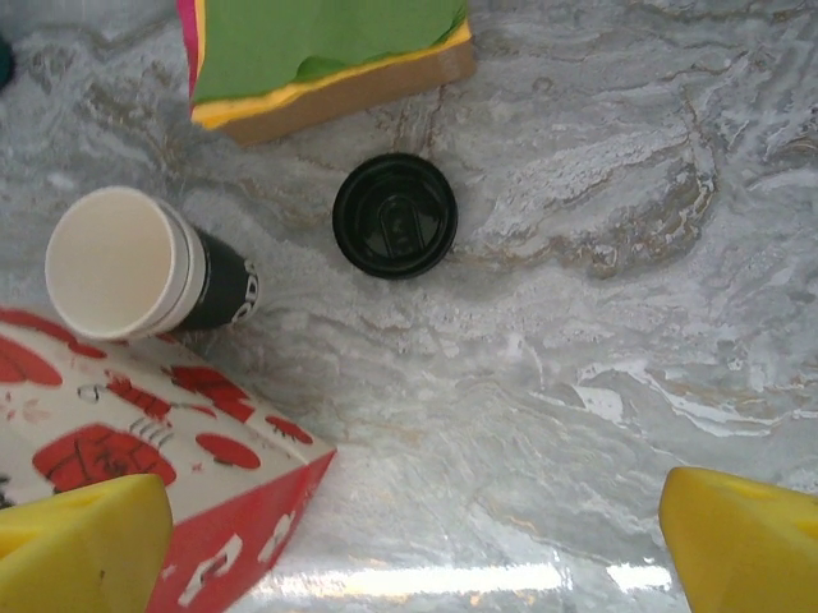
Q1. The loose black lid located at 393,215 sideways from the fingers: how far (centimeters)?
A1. left by 1.3 centimeters

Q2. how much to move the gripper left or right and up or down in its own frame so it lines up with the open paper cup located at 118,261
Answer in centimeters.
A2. left by 17.6 centimeters / down by 3.0 centimeters

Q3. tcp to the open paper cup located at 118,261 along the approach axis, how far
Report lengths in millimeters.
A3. 212 millimeters

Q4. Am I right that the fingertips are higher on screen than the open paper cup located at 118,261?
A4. no

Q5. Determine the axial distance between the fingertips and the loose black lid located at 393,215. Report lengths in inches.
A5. 11.5 inches

